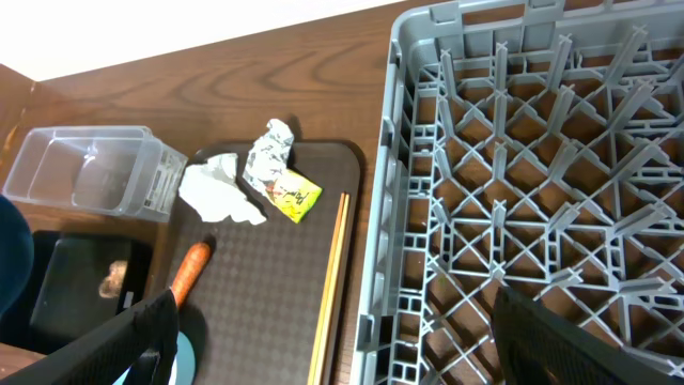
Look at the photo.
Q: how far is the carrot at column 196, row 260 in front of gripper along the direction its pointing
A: about 32.1 centimeters
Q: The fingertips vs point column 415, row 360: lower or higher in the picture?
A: higher
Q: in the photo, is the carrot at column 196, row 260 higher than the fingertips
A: yes
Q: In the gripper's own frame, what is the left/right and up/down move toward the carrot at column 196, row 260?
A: left by 19.9 centimeters and down by 21.5 centimeters
